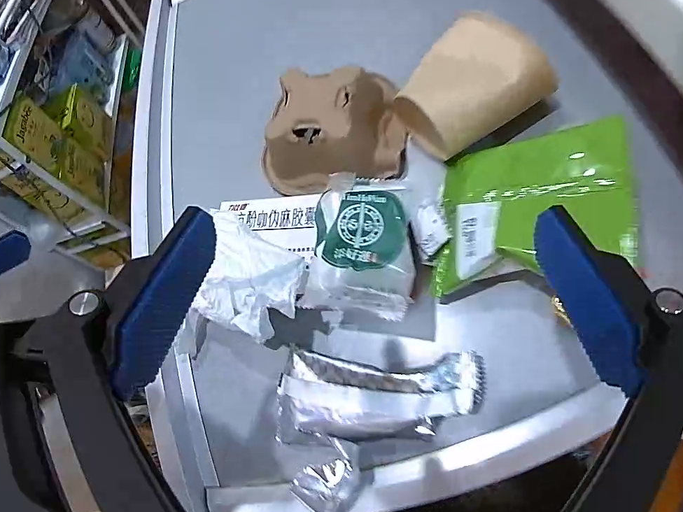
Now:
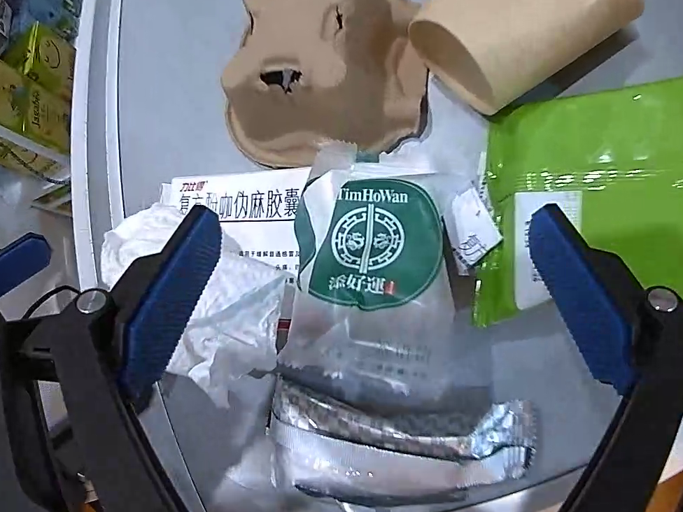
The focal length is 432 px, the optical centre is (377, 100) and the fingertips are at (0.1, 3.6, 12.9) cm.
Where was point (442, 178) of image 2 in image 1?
[411, 193]
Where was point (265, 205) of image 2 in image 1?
[291, 218]
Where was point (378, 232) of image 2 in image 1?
[367, 220]
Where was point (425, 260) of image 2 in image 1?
[394, 237]
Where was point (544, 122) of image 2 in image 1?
[481, 162]
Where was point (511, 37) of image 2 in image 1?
[457, 107]
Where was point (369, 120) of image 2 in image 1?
[365, 164]
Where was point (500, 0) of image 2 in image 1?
[454, 83]
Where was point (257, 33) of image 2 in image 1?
[290, 103]
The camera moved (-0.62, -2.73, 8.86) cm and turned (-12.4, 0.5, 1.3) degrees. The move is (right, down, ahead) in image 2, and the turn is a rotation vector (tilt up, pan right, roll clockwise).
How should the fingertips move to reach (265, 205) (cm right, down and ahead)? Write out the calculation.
In image 1: (291, 218)
Lens distortion: small
Corrected for the turn = (291, 218) rotated by (12.4, -0.5, -1.3) degrees = (292, 124)
Disparity in y = 124 - 205 = -81 px
Pixels from centre = 124 - 100 = 24 px
Depth = (focal length * move down - pixels from centre * move ahead) / disparity = (432 * (-2.73) - 24 * 8.86) / (-81) = (-1179.36 - 212.64) / (-81) = -1392 / (-81) = 17.2 cm
Right of the camera: about -4.6 cm
Down from the camera: about 4.4 cm
From the fingertips = (right, down, depth) - fingertips = (-4.6, 4.4, 17.2) - (0.1, 3.6, 12.9) = (-4.7, 0.8, 4.3) cm
Would the fingertips close on that exact spot? no
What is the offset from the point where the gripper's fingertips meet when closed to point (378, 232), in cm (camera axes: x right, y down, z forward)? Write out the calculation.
In image 1: (367, 220)
Lens distortion: small
Corrected for the turn = (367, 220) rotated by (12.4, -0.5, -1.3) degrees = (365, 124)
Disparity in y = 124 - 232 = -108 px
Pixels from centre = 124 - 100 = 24 px
Depth = (focal length * move down - pixels from centre * move ahead) / disparity = (432 * (-2.73) - 24 * 8.86) / (-108) = (-1179.36 - 212.64) / (-108) = -1392 / (-108) = 12.9 cm
Right of the camera: about 0.0 cm
Down from the camera: about 4.1 cm
From the fingertips = (right, down, depth) - fingertips = (0.0, 4.1, 12.9) - (0.1, 3.6, 12.9) = (-0.1, 0.5, 0.0) cm
Would the fingertips close on that exact spot? yes
